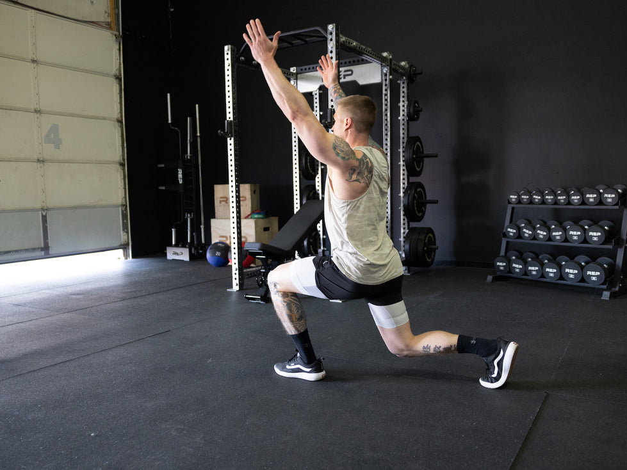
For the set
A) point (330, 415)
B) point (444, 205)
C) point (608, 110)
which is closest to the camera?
point (330, 415)

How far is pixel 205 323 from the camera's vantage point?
3.31 metres

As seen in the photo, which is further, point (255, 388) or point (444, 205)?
point (444, 205)

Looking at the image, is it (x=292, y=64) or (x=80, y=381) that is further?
(x=292, y=64)

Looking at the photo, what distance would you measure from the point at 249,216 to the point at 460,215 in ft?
7.99

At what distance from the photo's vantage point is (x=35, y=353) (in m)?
2.79

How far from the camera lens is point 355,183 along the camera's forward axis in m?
1.90

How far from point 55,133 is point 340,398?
518 cm

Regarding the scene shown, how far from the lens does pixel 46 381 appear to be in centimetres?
236

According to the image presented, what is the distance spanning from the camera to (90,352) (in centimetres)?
278

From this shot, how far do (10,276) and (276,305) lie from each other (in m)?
4.26

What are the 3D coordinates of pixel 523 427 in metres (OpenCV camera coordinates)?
(0.76, 0.69, 1.81)

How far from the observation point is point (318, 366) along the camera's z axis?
7.55ft

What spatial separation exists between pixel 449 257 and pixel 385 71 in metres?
2.08

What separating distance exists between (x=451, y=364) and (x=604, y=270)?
207cm

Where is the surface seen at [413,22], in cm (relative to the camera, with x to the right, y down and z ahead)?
(108, -231, 545)

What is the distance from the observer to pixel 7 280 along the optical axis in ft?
16.7

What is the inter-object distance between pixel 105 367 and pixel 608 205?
12.5ft

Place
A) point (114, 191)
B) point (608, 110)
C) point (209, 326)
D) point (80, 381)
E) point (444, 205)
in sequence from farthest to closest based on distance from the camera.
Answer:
point (114, 191), point (444, 205), point (608, 110), point (209, 326), point (80, 381)

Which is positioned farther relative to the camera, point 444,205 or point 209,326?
point 444,205

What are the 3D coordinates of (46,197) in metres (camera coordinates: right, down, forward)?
(-3.05, -0.43, 5.77)

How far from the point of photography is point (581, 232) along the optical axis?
13.3 feet

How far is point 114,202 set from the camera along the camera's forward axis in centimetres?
648
